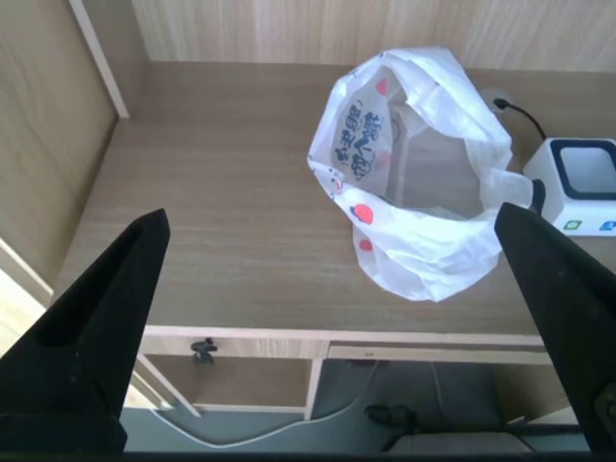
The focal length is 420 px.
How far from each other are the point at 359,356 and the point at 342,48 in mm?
480

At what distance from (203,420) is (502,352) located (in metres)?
0.769

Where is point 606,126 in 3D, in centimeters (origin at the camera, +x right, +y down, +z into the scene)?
(45.4, -16.0, 66.6)

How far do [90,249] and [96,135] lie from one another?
0.587 ft

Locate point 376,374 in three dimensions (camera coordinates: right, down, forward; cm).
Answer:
(17.8, 37.8, 112.1)

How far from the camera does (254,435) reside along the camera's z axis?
101.9 cm

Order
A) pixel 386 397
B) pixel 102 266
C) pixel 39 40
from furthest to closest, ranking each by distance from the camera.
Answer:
pixel 386 397 > pixel 39 40 > pixel 102 266

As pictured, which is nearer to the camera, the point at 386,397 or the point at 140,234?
the point at 140,234

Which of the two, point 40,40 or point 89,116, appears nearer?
point 40,40

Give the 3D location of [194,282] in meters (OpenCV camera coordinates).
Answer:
(-0.131, 0.060, 0.478)

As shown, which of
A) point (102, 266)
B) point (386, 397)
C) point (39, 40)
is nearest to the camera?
point (102, 266)

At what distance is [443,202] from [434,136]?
0.111m

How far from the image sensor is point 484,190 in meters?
0.522

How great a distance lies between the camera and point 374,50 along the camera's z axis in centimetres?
69.7

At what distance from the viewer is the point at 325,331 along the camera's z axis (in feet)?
1.487

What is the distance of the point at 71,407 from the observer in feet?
0.238

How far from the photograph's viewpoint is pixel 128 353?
0.096 meters

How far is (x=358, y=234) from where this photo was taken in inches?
20.22

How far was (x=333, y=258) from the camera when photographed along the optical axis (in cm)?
50.6

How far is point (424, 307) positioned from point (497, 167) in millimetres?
187

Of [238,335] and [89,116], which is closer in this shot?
[238,335]

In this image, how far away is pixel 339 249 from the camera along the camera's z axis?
0.514m

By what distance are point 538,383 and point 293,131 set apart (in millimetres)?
762
